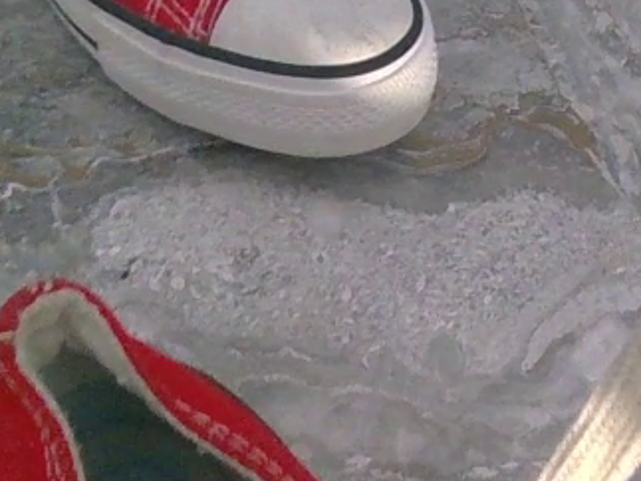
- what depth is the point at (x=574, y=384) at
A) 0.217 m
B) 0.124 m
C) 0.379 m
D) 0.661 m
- A) 0.217 m
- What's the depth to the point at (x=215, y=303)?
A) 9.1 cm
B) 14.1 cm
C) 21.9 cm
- C) 21.9 cm
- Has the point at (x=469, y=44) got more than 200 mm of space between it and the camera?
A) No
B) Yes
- B) Yes
